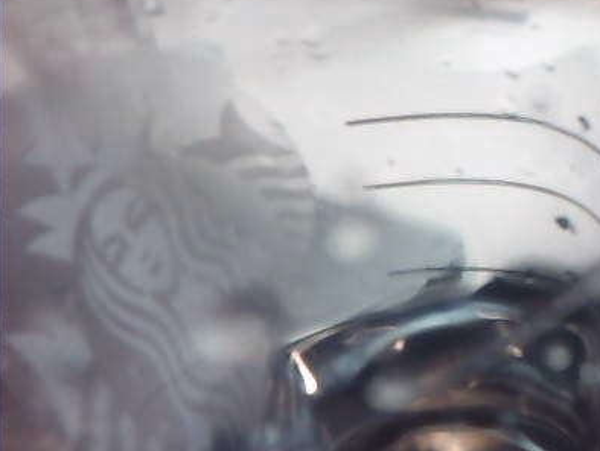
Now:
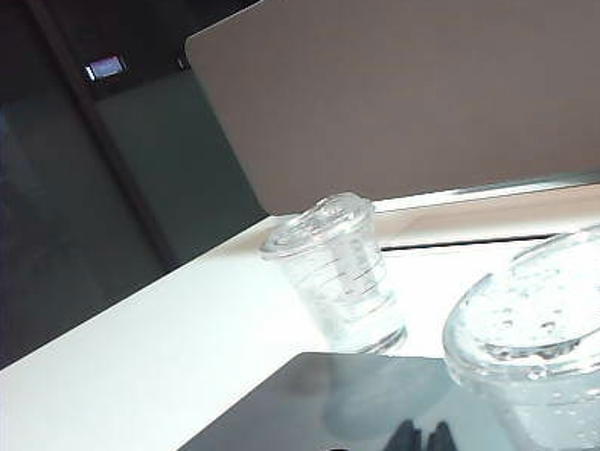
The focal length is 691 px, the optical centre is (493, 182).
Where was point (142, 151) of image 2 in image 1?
out of view
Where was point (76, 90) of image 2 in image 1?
out of view
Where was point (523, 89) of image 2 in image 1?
out of view
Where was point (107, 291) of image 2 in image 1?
out of view
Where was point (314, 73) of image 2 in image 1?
out of view
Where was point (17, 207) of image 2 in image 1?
out of view
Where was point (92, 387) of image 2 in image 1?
out of view
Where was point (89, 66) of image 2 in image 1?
out of view
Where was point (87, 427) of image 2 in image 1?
out of view
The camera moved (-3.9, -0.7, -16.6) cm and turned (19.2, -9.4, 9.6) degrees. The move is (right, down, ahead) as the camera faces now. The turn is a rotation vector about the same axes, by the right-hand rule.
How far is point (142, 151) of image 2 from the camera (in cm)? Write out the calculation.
Same point in image 1: out of view, so can't triangulate
Depth by eye ≈ 335.5 cm
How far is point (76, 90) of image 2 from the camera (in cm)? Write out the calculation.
Same point in image 1: out of view, so can't triangulate
Depth by eye ≈ 314.8 cm
